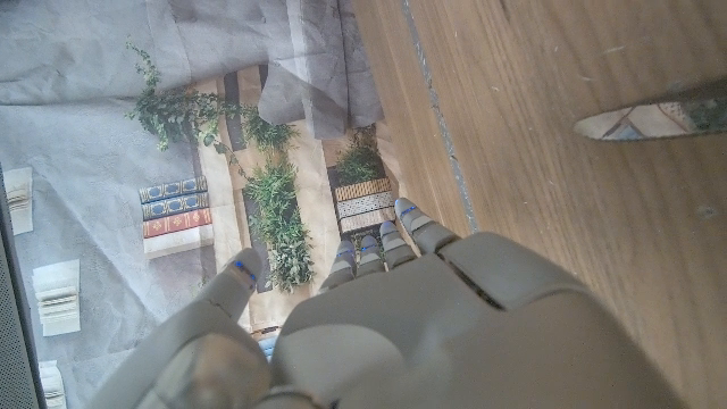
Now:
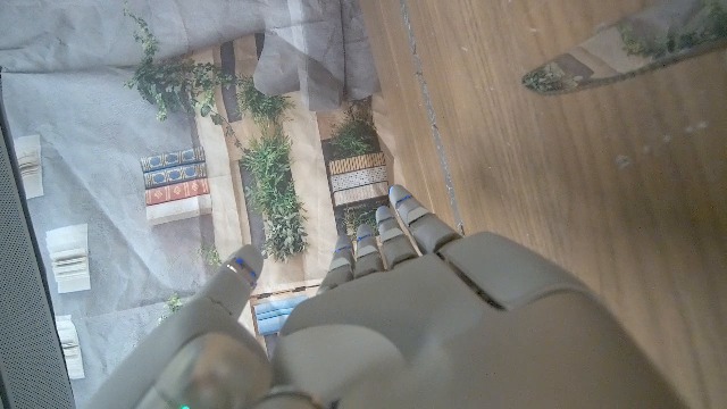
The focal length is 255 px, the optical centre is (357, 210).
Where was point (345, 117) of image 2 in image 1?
[351, 144]
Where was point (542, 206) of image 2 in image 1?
[595, 246]
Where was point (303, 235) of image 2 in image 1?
[310, 264]
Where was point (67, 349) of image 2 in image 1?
[51, 399]
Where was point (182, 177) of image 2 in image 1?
[183, 208]
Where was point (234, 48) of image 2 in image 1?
[238, 78]
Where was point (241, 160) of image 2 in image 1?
[245, 189]
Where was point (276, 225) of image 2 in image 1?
[281, 254]
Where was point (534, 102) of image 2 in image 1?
[586, 147]
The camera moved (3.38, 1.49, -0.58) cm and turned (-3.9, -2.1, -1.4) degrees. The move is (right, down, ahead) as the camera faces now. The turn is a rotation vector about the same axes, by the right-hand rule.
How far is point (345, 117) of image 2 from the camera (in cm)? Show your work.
Same point in image 1: (351, 144)
Lens distortion: small, but non-square pixels can throw off triangulation
Estimated depth: about 53.8 cm
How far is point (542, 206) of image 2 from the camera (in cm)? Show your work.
Same point in image 1: (595, 246)
Lens distortion: small
Corrected for the turn = (595, 246) rotated by (3.9, 2.1, 1.4) degrees = (610, 235)
Disparity in x = 610 - 542 = 68 px
Pixels from centre = 610 - 357 = 253 px
Depth = (focal length * move right - pixels from centre * move ahead) / disparity = (255 * 3.38 - 253 * (-0.58)) / 68 = (861.9 - (-146.74)) / 68 = 1008.64 / 68 = 14.8 cm
